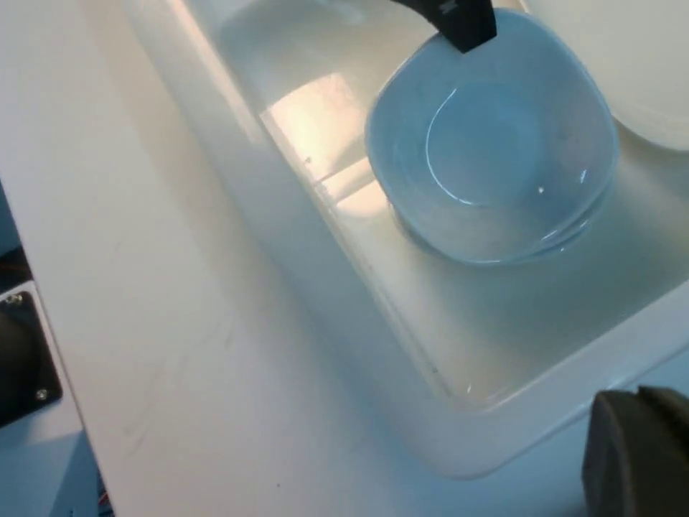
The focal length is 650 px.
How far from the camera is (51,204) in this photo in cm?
47.0

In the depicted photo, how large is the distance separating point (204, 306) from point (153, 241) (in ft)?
0.199

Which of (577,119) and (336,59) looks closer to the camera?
(577,119)

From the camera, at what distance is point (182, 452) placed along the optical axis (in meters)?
0.394

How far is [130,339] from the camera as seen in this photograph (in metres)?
0.425

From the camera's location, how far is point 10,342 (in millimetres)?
411

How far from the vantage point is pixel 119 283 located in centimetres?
43.9

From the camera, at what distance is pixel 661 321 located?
231mm

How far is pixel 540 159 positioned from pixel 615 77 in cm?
8.6

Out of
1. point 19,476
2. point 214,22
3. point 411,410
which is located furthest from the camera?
point 214,22

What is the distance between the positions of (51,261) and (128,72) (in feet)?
0.490

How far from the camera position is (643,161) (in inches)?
15.67

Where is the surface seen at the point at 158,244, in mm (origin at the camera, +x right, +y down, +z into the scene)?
(-122, -9, 444)

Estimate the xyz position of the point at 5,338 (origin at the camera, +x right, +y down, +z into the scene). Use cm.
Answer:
(-20.2, 4.8, 40.8)

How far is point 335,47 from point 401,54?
0.048 m

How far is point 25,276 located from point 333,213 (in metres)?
0.225

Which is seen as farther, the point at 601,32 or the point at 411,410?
the point at 601,32

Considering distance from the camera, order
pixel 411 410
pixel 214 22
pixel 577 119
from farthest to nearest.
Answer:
pixel 214 22 → pixel 577 119 → pixel 411 410

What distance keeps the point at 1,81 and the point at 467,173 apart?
0.361 metres

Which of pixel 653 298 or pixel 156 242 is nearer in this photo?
pixel 653 298

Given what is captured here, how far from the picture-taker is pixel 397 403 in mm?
240

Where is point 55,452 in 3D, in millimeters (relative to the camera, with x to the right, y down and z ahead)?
(-178, 120, 420)

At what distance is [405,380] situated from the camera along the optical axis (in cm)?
24.2
